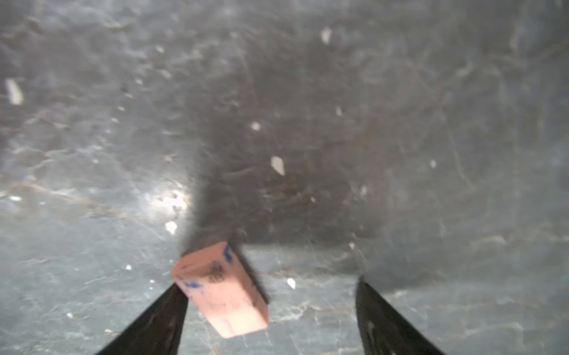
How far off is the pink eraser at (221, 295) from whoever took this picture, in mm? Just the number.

87

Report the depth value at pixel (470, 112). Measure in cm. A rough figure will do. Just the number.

6

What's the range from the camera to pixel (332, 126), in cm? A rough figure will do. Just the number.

7

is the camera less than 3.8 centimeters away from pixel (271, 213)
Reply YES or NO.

NO

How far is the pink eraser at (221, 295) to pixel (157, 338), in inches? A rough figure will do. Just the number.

1

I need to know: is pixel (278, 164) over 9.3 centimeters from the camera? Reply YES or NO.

NO

